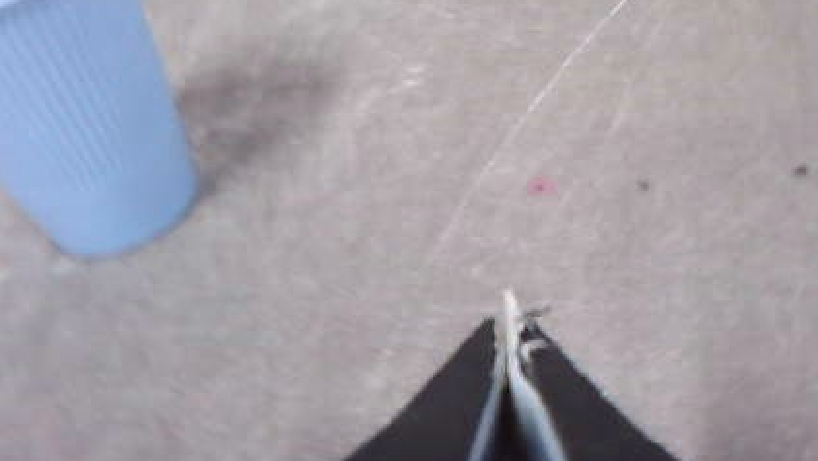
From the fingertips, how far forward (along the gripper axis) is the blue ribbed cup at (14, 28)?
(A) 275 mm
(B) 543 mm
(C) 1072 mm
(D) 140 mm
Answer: D
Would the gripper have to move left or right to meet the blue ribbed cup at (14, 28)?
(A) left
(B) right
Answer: A
